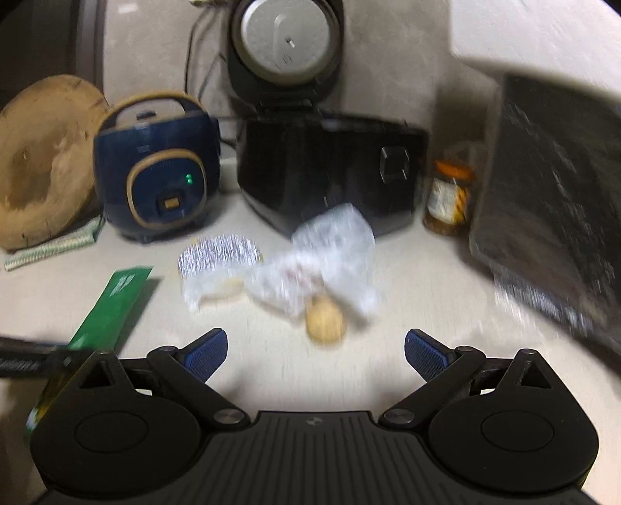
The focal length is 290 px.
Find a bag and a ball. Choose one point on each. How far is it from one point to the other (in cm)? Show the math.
Bag: pixel (322, 260), depth ≈ 30.5 cm
Ball: pixel (325, 317), depth ≈ 24.9 cm
Gap across the image ≈ 4.9 cm
Depth gap = 30.5 - 24.9 = 5.6 cm
Total distance = sqrt(gap across the image^2 + depth gap^2) = sqrt(4.9^2 + 5.6^2) = 7.4 cm
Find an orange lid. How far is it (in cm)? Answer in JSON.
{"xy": [455, 170], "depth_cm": 40.1}
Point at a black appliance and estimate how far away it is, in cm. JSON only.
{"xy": [330, 167], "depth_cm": 33.5}
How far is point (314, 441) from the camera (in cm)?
4.8
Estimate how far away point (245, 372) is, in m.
0.230
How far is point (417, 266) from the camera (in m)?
0.377
